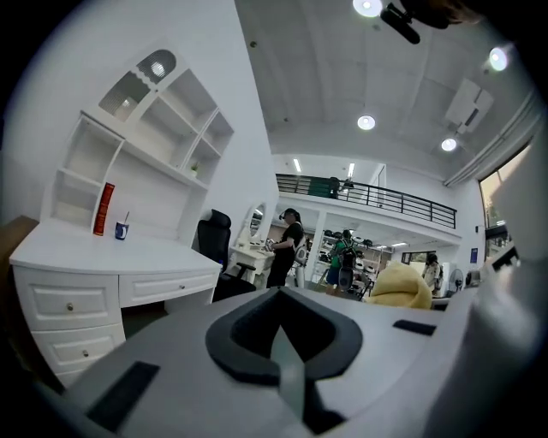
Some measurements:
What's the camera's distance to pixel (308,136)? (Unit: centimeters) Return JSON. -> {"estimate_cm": 434.7}
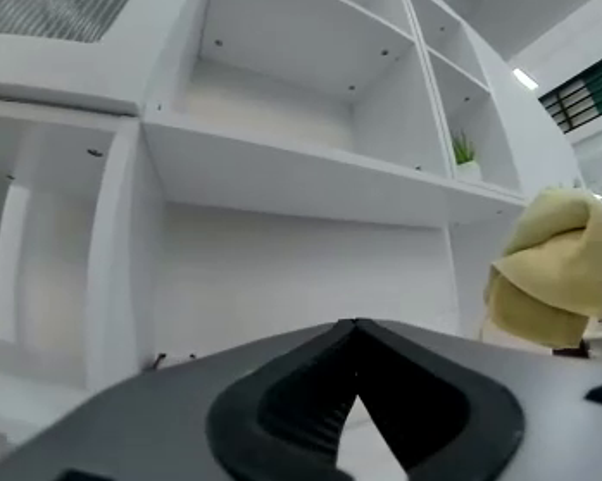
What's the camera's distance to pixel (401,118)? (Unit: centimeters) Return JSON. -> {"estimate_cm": 43.4}
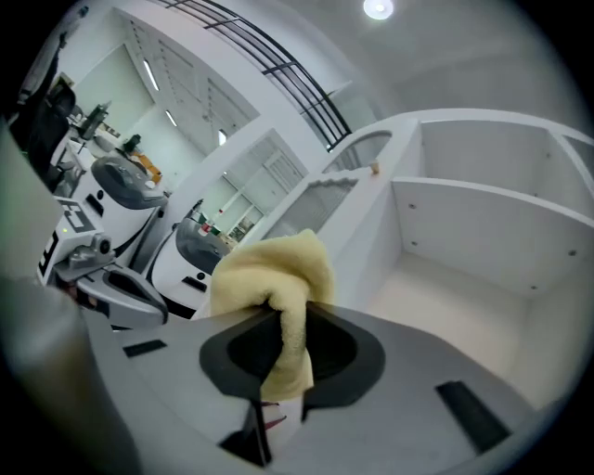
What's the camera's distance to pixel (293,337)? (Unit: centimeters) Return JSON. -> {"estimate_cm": 8.5}
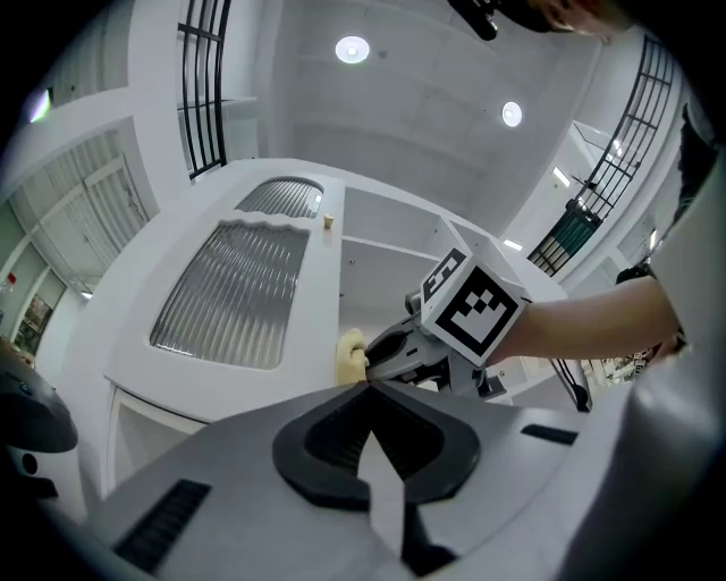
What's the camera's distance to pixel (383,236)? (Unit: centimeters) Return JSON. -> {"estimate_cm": 67.8}
